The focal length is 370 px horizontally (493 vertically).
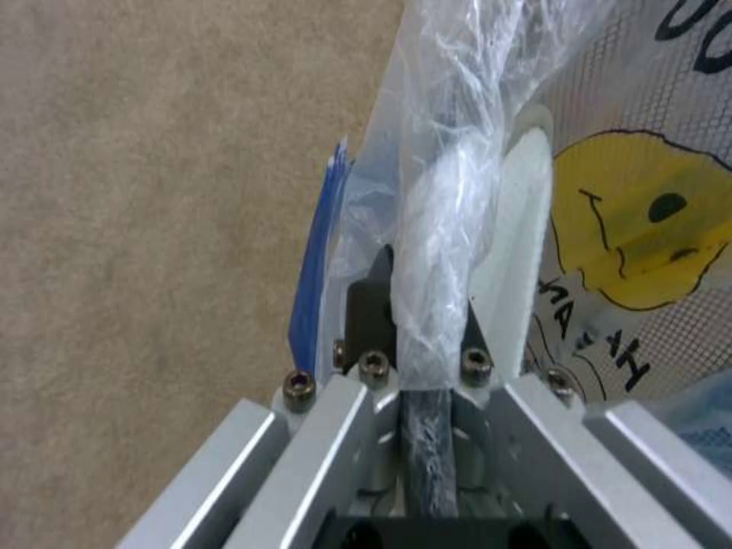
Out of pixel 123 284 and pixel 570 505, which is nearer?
pixel 570 505

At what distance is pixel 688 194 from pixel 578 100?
0.204 feet

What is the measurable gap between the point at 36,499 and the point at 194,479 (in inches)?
15.09

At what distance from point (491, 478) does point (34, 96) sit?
0.590 metres

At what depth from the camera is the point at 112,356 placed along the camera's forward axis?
37.2cm

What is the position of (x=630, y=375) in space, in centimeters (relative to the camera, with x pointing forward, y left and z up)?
(22.2, -15.7, -4.3)

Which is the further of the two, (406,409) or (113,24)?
(113,24)

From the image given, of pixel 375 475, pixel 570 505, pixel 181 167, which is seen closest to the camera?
pixel 570 505

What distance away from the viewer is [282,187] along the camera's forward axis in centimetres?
46.8

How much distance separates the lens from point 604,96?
0.184 metres

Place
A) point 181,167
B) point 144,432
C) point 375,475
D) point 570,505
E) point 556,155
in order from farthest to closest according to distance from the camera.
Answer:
point 181,167
point 144,432
point 556,155
point 375,475
point 570,505

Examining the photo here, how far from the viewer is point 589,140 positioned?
201 mm

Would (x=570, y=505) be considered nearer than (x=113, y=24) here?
Yes

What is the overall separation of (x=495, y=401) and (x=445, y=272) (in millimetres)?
27

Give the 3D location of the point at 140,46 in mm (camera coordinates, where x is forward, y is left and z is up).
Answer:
(493, 303, 232)

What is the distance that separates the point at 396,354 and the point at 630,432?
5.6cm

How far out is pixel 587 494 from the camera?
0.214 feet

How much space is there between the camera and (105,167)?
43.1 centimetres

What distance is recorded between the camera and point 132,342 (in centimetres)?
37.9

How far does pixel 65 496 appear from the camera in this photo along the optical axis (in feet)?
1.089

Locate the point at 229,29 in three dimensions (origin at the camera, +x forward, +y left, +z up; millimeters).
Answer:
(530, 198, 268)

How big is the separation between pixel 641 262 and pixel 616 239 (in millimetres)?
16

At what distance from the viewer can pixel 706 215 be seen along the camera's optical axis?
17.8 centimetres
